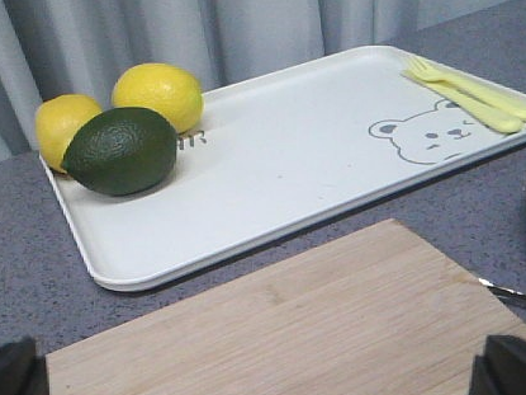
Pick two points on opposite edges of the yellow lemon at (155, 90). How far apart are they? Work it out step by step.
True size ≈ 7.4 cm
Edges: (122, 76), (202, 110)
Apparent size = √((202 - 122)² + (110 - 76)²) = 87 px
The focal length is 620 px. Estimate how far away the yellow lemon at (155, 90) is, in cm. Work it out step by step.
Depth = focal length · true size / apparent size = 620 · 7.4 / 87 = 52.7 cm
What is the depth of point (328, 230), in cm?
41.7
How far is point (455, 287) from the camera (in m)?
0.329
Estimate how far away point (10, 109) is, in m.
0.591
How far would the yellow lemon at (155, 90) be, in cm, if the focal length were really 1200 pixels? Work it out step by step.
Depth = focal length · true size / apparent size = 1200 · 7.4 / 87 = 102.1 cm
